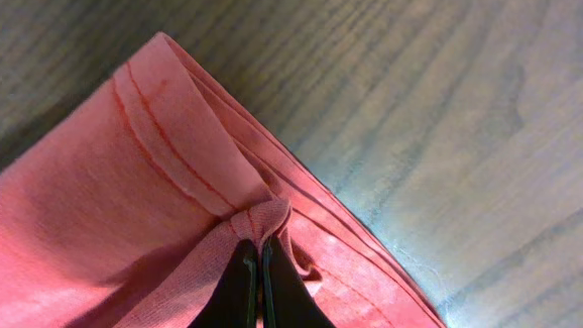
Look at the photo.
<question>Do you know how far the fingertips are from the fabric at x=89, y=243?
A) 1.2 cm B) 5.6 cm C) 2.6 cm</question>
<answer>B)</answer>
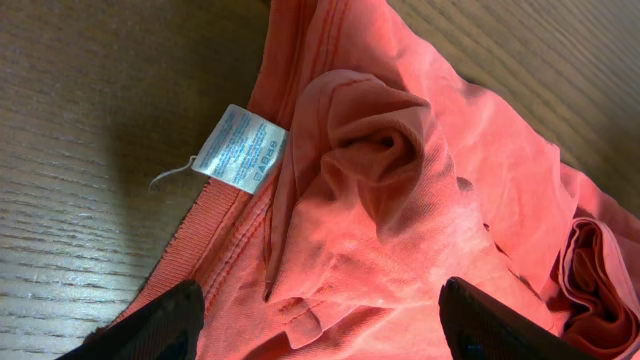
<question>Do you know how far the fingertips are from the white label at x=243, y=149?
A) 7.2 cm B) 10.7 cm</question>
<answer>A)</answer>
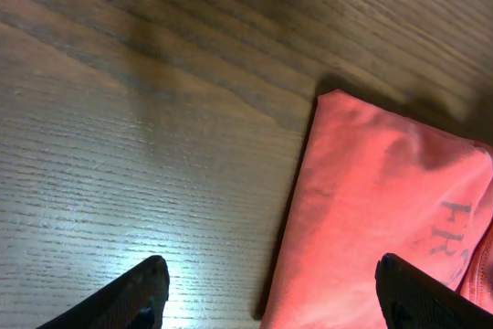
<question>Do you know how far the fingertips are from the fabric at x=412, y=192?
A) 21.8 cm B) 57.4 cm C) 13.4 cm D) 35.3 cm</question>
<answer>C)</answer>
